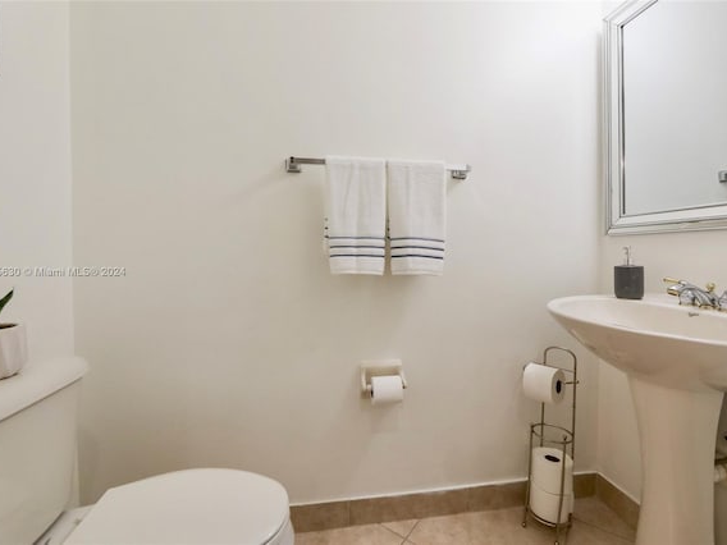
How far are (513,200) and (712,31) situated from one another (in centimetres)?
71

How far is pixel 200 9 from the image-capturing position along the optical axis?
1.14 metres

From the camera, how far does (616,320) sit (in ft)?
3.41

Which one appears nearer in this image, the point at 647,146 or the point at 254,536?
the point at 254,536

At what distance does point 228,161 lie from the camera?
1162 millimetres

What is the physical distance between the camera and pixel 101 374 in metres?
1.13

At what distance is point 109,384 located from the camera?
1136 millimetres

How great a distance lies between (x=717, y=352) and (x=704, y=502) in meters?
0.51

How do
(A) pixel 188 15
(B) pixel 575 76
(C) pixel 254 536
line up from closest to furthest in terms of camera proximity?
(C) pixel 254 536, (A) pixel 188 15, (B) pixel 575 76

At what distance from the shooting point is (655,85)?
46.4 inches

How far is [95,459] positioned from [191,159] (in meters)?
1.02

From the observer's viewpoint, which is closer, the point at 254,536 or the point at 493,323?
the point at 254,536

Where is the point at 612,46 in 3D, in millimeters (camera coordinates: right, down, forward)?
(948, -859, 1297)

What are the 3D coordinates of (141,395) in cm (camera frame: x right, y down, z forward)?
(-72, 40, 115)

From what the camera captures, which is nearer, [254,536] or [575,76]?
[254,536]

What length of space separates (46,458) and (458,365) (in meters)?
1.18

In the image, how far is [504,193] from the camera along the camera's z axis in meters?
1.31

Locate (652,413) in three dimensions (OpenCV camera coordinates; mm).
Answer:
(721, 353, 849)

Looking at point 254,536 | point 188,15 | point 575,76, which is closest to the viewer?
point 254,536

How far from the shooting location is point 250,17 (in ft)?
3.81

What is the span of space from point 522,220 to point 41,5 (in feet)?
5.41

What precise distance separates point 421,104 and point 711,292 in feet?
3.36

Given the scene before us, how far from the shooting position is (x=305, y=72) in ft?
3.91
